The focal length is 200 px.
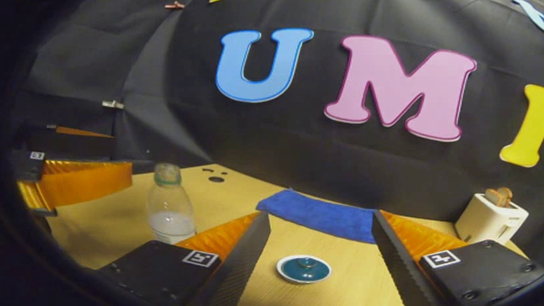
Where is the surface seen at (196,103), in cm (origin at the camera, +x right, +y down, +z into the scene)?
(-30.7, -20.8, 70.9)

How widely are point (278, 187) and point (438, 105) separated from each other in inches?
22.11

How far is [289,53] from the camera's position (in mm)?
498

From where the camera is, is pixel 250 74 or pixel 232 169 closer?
pixel 250 74

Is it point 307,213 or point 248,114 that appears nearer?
point 307,213

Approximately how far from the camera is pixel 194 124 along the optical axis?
29.08 inches

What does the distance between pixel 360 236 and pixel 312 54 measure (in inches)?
21.67

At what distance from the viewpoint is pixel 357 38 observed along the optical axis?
15.61 inches

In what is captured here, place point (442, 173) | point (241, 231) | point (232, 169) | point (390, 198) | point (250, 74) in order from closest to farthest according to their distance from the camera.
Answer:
point (241, 231) → point (442, 173) → point (390, 198) → point (250, 74) → point (232, 169)

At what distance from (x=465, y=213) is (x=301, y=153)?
54.5 centimetres

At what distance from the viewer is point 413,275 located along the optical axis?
5.0 cm

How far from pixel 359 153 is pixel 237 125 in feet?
1.306

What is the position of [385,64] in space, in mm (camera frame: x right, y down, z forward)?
(262, -249, 382)

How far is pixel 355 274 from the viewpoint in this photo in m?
0.287

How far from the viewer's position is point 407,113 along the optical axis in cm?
39.0

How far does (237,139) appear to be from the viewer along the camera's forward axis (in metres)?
0.674

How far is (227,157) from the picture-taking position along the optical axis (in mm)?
729

